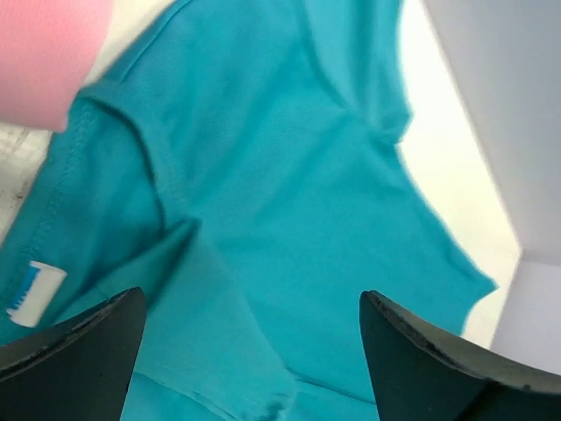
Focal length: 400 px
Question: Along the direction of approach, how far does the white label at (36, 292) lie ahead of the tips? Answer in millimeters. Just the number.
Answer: 11

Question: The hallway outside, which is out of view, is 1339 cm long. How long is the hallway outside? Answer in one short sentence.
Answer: The hallway outside is 1339 cm long.

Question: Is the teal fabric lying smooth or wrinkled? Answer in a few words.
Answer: Wrinkled, with some folds

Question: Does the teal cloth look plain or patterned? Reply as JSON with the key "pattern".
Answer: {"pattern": "plain"}

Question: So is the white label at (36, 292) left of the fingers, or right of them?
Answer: left

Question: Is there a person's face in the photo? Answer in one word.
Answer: No

